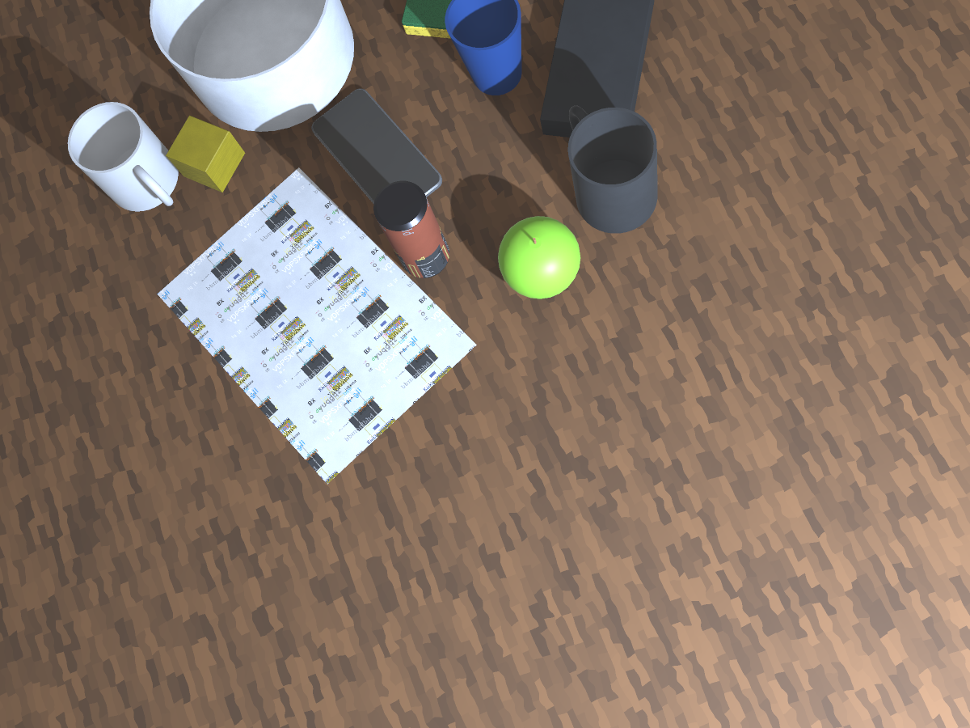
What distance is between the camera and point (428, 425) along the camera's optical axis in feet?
3.99

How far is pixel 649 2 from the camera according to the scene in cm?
128.3

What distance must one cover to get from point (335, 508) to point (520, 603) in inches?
8.33

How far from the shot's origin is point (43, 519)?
4.091 ft

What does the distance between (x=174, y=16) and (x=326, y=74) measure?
0.19 m

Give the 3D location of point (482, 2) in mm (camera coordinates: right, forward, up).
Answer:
(-2, 1254, 382)

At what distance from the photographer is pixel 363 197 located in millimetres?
1304

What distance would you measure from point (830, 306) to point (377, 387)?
46.8 cm

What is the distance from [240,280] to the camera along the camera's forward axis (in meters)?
1.30

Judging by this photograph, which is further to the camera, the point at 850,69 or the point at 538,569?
the point at 850,69

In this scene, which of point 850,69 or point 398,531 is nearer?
point 398,531

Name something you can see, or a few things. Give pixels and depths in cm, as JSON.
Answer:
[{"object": "phone", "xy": [373, 146], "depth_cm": 131.1}, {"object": "cup", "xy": [487, 31], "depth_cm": 129.5}]

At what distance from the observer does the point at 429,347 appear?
1.24 m

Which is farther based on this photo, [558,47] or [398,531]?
[558,47]

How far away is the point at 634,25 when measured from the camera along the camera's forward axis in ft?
4.19

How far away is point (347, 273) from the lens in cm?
127.9

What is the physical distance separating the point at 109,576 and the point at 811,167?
841 mm

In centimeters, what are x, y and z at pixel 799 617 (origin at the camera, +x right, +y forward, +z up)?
(29.4, 110.8, -23.7)
